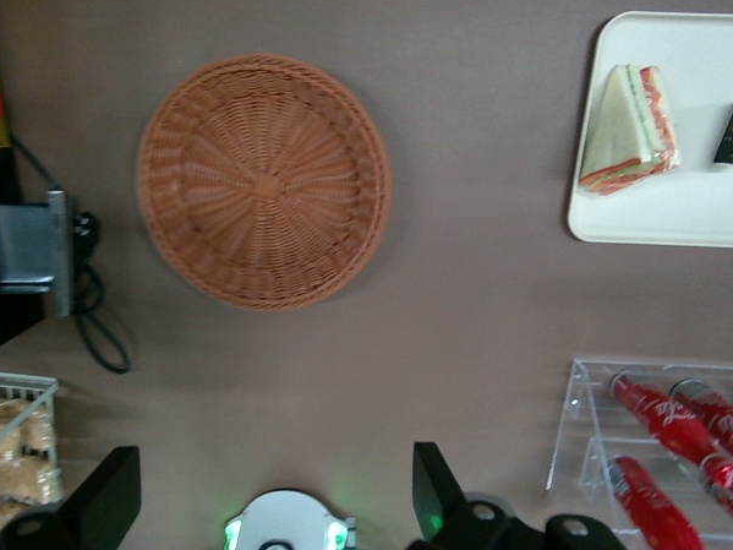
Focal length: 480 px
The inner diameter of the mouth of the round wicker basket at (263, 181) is 274 mm.
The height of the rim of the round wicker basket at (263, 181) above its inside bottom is 44 mm.
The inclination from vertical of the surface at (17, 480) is 76°.
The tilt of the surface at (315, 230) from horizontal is 5°.
